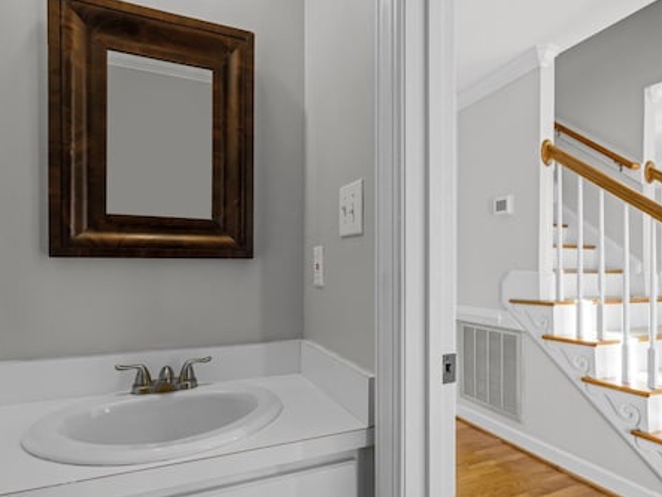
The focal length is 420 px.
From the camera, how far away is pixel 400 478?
78 centimetres

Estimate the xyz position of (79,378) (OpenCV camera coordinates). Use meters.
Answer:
(-0.66, 0.35, 1.14)

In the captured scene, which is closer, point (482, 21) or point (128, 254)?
point (128, 254)

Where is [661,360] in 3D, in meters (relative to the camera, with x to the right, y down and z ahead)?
(1.86, 0.63, 2.24)

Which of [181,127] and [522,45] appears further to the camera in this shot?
[522,45]

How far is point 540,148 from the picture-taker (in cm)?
252

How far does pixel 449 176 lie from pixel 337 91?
1.51 ft

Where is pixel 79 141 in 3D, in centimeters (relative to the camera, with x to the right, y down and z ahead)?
(-66, -28, 117)

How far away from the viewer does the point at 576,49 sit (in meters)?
3.05

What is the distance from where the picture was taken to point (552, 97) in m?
2.57

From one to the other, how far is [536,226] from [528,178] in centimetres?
31

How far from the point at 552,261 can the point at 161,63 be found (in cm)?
234

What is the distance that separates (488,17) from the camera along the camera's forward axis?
7.49 ft

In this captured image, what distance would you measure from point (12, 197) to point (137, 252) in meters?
0.32

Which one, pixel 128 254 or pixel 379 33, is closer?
pixel 379 33

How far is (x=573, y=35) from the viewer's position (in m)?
2.42

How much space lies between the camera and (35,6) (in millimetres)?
1174

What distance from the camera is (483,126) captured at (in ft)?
9.75

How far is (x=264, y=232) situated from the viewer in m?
1.36

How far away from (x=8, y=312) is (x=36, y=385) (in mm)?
200

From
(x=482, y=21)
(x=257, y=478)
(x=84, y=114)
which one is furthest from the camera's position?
(x=482, y=21)

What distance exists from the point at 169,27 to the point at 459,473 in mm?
2343

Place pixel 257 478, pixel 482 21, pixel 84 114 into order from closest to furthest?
pixel 257 478 < pixel 84 114 < pixel 482 21
